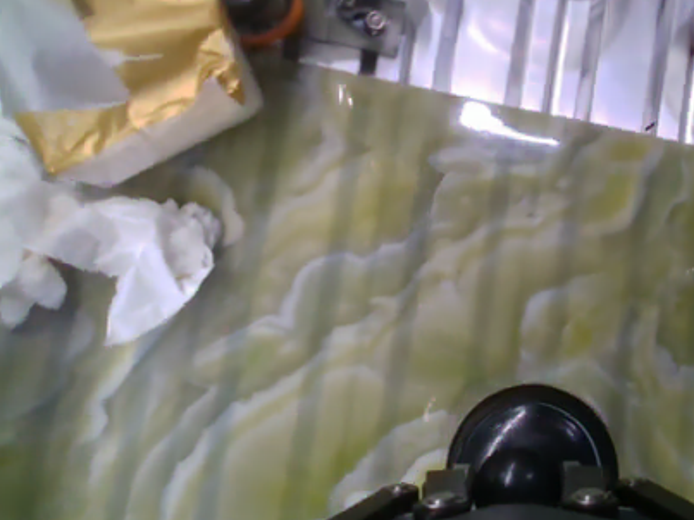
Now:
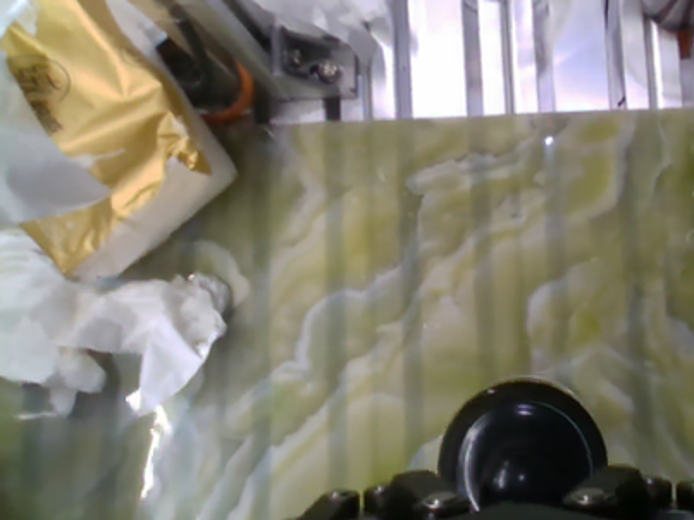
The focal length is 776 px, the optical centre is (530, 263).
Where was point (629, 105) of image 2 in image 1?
[659, 133]
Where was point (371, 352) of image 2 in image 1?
[360, 322]
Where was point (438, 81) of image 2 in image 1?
[480, 61]
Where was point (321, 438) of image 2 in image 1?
[291, 401]
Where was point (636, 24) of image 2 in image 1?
[681, 57]
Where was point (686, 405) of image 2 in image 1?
[656, 431]
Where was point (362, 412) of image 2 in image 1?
[340, 382]
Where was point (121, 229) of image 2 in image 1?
[131, 140]
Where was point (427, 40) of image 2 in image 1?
[479, 17]
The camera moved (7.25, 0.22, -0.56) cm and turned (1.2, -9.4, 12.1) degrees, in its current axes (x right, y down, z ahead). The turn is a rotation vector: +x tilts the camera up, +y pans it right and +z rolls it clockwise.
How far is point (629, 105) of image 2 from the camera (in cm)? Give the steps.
Same point in image 1: (659, 133)
Lens distortion: small
Corrected for the turn = (659, 133) rotated by (-1.2, 9.4, -12.1) degrees = (763, 106)
Disparity in x = 763 − 629 = 134 px
Pixels from centre = 763 − 530 = 233 px
Depth = (focal length × move right − pixels from centre × move ahead) / disparity = (776 × 7.25 − 233 × (-0.56)) / 134 = (5626 − (-130.48)) / 134 = 5756.48 / 134 = 43.0 cm
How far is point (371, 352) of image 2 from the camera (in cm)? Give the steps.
Same point in image 1: (360, 322)
Lens distortion: small
Corrected for the turn = (360, 322) rotated by (-1.2, 9.4, -12.1) degrees = (506, 357)
Disparity in x = 506 − 371 = 135 px
Pixels from centre = 506 − 530 = -24 px
Depth = (focal length × move right − pixels from centre × move ahead) / disparity = (776 × 7.25 − (-24) × (-0.56)) / 135 = (5626 − 13.44) / 135 = 5612.56 / 135 = 41.6 cm
